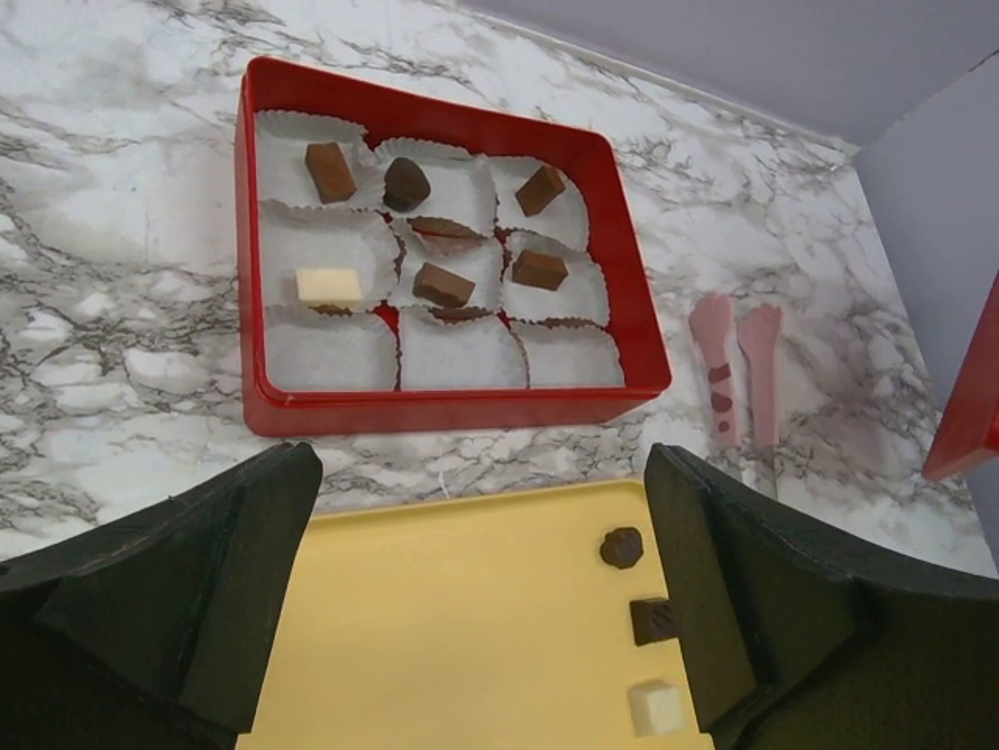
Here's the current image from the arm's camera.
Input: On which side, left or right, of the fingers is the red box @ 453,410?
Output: left
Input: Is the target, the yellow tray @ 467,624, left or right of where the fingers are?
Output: left
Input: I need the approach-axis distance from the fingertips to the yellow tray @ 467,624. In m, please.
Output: 0.033 m
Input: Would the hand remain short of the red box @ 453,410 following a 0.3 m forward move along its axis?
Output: no
